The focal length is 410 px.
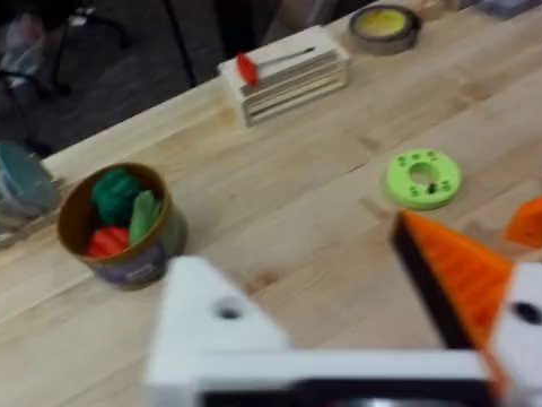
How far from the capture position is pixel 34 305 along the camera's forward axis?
52.3cm

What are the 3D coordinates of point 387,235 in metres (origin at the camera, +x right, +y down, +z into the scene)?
(0.144, 0.040, 0.524)

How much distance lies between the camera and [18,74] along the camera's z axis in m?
2.010

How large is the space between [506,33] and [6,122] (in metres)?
2.362

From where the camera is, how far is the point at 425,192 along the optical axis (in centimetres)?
53.3

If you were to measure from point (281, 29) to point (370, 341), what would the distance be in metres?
1.987

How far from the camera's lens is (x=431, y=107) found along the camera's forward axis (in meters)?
0.638

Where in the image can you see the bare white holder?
(206,322)

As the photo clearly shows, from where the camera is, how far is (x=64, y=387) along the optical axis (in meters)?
0.458

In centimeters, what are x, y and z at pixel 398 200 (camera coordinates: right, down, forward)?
(16.4, -0.4, 54.9)

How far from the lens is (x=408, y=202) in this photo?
0.538 m

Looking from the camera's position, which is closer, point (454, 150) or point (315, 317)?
point (315, 317)

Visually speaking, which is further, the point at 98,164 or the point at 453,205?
the point at 98,164

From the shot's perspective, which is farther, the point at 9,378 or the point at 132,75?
the point at 132,75

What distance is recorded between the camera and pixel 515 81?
64.6 cm

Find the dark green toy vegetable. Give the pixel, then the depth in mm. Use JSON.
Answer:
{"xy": [117, 195], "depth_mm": 481}

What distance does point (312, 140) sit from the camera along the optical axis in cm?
63.1

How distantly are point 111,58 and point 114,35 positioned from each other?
0.749 ft

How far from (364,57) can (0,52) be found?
2.591 meters
